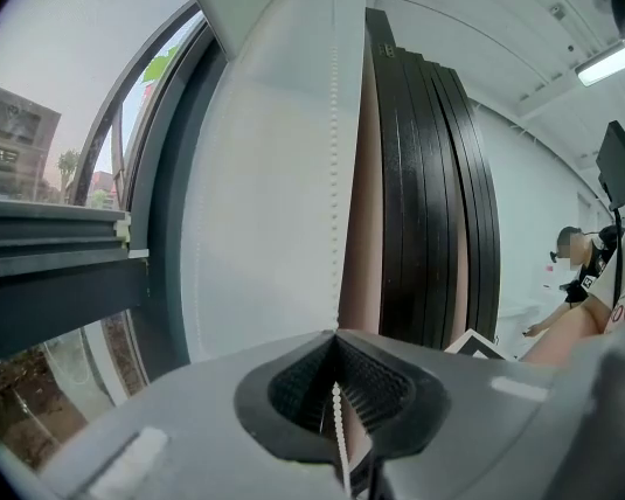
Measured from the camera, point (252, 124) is 9.6 in away.
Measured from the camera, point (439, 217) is 14.5 in away.
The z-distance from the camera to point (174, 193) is 8.8 in.
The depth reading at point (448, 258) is 14.7 in.
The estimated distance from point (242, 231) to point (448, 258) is 18.4 in.
